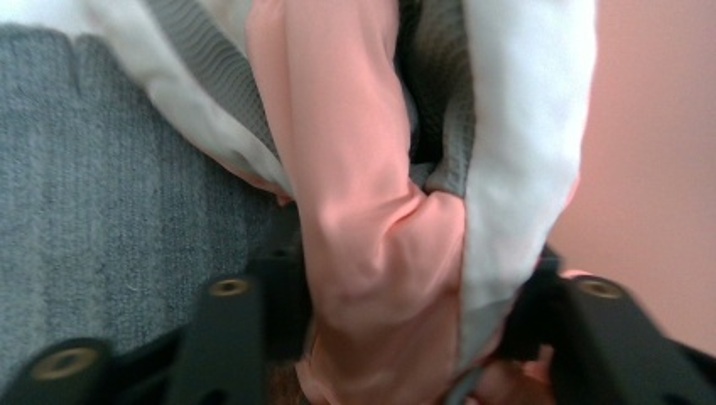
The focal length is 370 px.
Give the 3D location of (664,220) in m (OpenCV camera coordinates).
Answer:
(0.183, 0.010, 0.218)

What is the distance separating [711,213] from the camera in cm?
22.1

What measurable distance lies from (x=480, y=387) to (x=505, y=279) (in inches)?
1.00

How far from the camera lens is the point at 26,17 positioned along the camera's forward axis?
0.120 meters

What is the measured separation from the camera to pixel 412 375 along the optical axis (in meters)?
0.075

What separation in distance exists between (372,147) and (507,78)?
0.086 feet

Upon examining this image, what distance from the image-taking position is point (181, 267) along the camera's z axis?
0.422 ft

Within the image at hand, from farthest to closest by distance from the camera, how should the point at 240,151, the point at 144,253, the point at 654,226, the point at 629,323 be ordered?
the point at 654,226, the point at 144,253, the point at 240,151, the point at 629,323

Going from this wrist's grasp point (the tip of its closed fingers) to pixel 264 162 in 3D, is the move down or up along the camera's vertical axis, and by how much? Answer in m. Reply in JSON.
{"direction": "up", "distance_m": 0.018}

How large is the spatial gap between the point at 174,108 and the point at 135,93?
0.036 metres

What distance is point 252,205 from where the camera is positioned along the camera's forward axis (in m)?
0.131

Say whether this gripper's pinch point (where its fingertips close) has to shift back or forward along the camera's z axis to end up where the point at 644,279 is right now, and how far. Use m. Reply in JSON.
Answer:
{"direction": "forward", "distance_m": 0.093}

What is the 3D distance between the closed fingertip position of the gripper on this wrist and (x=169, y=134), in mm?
88

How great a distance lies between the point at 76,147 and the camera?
12.3cm

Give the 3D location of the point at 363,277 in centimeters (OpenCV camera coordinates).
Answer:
(0.1, 1.4, 6.9)

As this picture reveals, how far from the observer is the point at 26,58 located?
11.9cm

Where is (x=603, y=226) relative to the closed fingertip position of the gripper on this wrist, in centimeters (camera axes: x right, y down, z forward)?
(13.2, 0.6, 9.6)

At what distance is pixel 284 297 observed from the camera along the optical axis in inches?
2.98

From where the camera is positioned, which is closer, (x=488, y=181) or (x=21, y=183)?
(x=488, y=181)

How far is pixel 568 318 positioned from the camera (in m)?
0.066

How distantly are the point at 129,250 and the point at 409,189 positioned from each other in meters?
0.104

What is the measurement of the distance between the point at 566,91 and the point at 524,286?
0.124 feet

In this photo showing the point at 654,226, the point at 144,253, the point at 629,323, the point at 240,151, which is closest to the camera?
the point at 629,323

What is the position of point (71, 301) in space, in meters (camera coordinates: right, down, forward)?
(-0.091, 0.031, 0.115)

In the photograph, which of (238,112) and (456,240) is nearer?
(456,240)

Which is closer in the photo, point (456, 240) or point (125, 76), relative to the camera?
point (456, 240)
